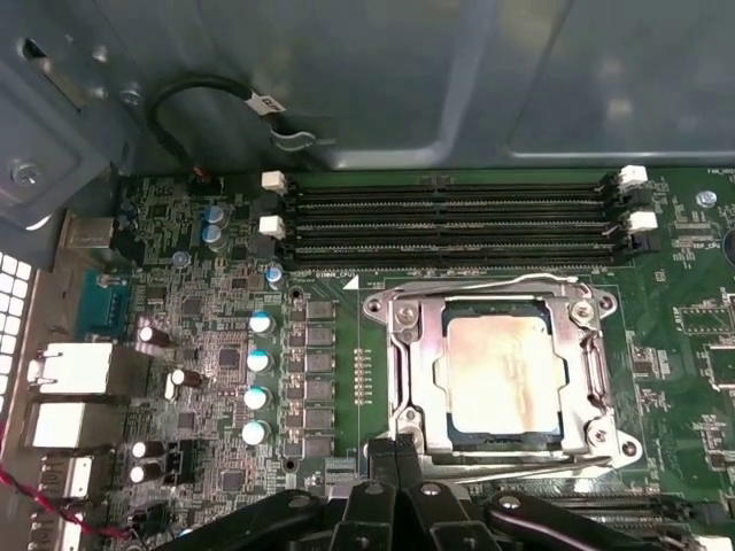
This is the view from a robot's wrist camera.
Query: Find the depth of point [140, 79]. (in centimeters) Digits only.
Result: 15
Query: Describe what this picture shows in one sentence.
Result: A black gripper reaches over a computer motherboard inside a metal case, near a processor held in its socket.
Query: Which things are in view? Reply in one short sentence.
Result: A circuit board, a processor in its socket, memory slots, capacitors, cables, a metal case and a black gripper are in view.
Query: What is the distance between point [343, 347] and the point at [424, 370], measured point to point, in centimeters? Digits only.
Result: 3
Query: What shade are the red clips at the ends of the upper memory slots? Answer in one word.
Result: White
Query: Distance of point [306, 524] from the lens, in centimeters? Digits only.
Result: 10
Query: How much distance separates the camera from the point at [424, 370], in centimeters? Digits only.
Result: 17
